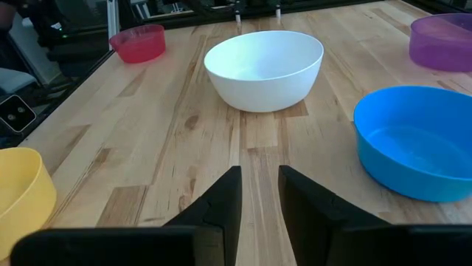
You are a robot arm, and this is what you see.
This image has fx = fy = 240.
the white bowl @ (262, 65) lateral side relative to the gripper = right
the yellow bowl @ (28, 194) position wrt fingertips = 195 mm to the left, 68 mm down and 81 mm forward
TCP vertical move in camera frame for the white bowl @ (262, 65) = up
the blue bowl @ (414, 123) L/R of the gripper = right
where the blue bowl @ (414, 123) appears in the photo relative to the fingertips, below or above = above
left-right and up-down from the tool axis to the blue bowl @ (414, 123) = 180 mm to the right and 23 mm down
